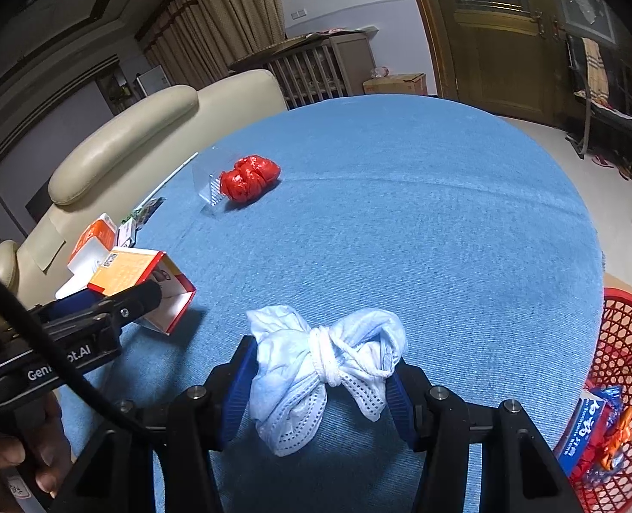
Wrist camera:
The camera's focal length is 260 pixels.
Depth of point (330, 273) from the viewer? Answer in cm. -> 20.2 centimetres
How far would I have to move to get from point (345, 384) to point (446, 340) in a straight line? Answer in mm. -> 78 millimetres
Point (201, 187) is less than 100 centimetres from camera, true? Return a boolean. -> true
